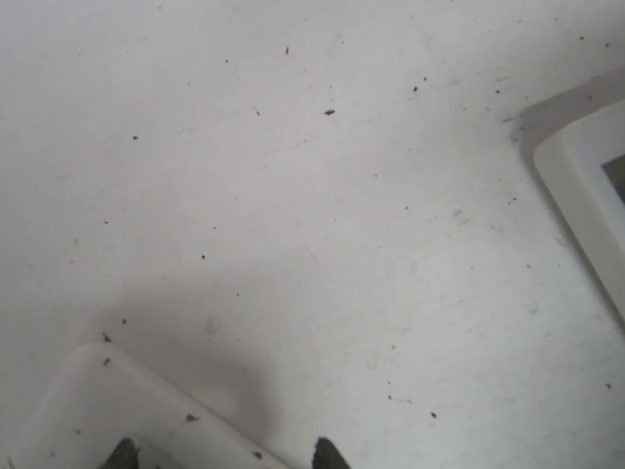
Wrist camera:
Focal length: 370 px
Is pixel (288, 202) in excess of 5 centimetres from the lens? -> yes
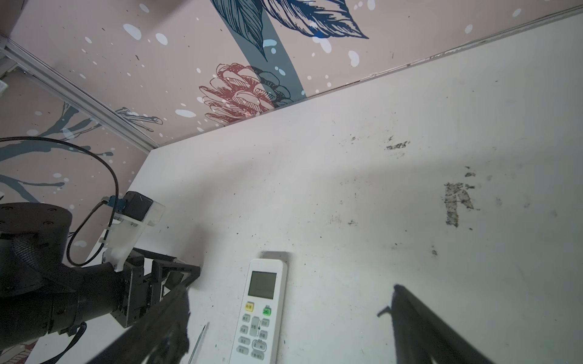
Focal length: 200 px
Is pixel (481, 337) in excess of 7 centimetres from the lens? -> yes
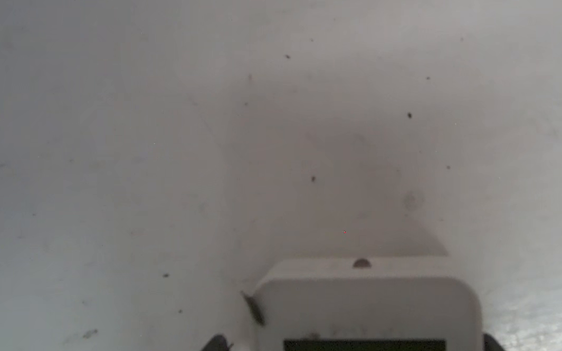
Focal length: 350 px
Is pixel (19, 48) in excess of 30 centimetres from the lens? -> no
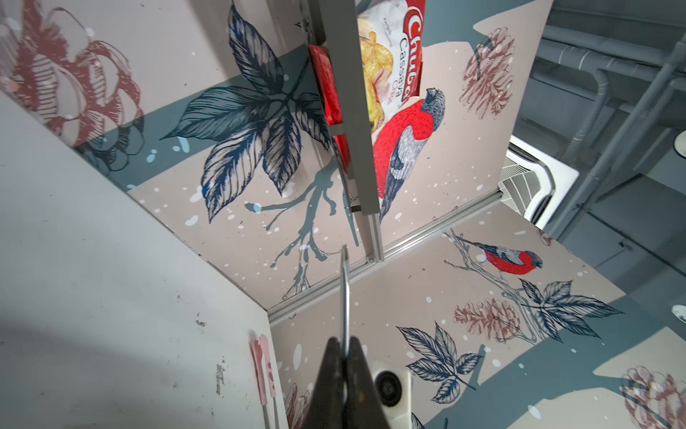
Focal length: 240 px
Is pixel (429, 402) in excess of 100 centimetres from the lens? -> no
